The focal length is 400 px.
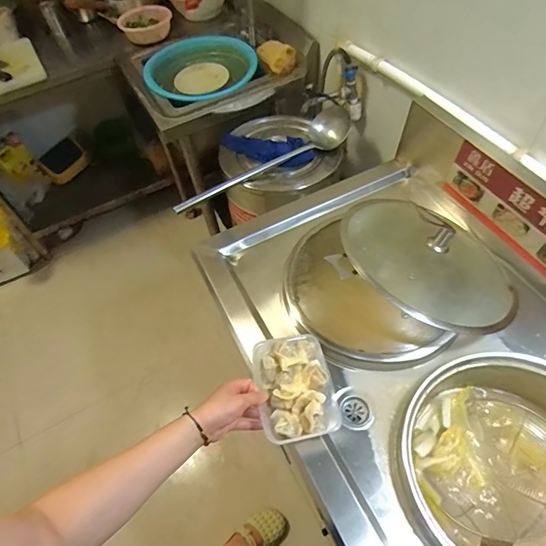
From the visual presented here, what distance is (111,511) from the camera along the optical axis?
0.427 m

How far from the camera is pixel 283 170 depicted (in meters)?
1.040

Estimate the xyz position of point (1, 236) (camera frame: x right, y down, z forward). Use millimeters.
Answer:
(-1017, -138, 1510)

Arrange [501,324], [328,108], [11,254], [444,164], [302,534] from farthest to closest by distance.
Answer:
[11,254], [302,534], [328,108], [444,164], [501,324]

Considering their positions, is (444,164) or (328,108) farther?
(328,108)

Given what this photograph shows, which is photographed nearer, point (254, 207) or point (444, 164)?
point (444, 164)

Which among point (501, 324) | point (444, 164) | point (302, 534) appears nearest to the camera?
point (501, 324)

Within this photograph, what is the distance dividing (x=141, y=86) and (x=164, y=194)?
659 mm

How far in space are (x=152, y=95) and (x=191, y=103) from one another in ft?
0.470

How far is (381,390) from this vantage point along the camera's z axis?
0.652m

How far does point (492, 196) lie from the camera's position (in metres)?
0.735

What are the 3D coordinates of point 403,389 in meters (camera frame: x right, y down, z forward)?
(0.210, 0.187, 0.646)

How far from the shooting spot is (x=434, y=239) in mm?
686

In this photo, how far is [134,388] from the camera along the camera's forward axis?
1404 millimetres

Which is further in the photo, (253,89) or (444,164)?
(253,89)

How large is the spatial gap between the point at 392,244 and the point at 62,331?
1456 millimetres

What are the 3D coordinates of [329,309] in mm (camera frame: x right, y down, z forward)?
(102, 65, 725)

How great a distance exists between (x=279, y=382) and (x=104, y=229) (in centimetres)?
144.3

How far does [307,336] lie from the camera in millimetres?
667

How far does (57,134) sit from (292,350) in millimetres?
1737

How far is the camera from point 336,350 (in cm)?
67.9

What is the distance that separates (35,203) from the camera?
5.816 feet

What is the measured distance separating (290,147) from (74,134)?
48.57 inches
